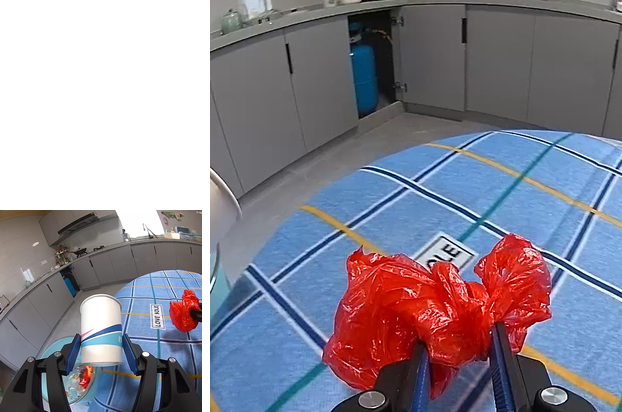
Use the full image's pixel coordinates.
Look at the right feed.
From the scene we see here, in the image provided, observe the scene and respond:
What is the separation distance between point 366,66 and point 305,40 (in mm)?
570

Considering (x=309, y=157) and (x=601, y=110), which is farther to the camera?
(x=309, y=157)

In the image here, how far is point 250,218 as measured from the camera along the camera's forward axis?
55.00 inches

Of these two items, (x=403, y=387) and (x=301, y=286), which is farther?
(x=301, y=286)

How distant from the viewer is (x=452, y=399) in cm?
15.8

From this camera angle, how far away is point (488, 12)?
1572 mm

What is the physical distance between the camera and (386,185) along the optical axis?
12.59 inches

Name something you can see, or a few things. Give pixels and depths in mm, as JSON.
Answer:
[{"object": "red plastic bag", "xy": [428, 307], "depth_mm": 107}]

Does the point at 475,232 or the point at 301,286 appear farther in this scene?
the point at 475,232

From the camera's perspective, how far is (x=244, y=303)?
211 mm

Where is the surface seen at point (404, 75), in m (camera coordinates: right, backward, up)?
(-0.091, -2.100, 0.856)

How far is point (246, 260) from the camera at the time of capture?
3.859 ft

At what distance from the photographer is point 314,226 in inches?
10.94

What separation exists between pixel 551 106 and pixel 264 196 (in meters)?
1.53

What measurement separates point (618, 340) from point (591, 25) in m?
1.64

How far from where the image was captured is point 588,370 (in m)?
0.16

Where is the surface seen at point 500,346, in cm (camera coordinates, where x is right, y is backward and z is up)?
(2.5, -9.2, -4.2)

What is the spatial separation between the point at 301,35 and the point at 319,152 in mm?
679
